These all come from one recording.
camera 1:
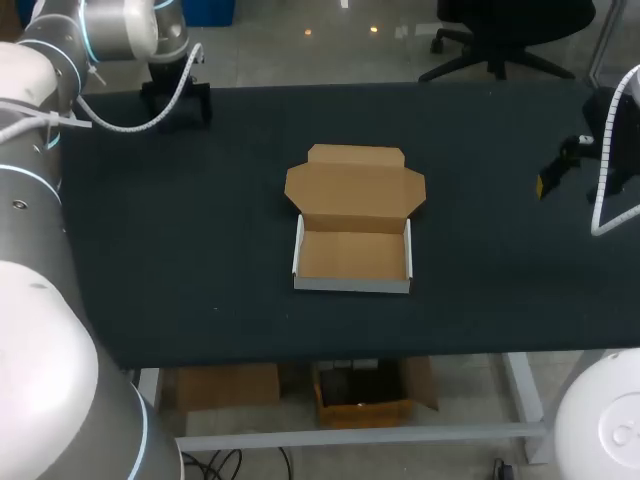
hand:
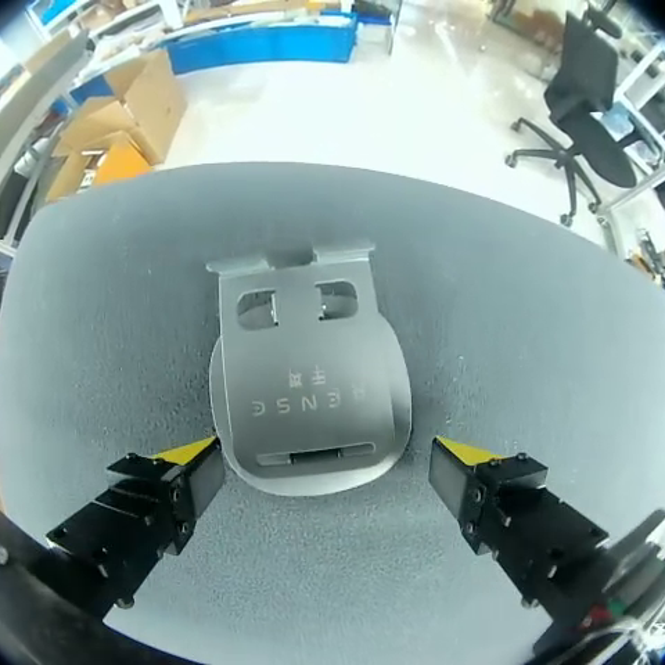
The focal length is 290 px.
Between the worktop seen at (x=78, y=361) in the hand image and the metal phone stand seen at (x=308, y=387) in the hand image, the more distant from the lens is the worktop.
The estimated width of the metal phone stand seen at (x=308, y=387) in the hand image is 8.6 cm.
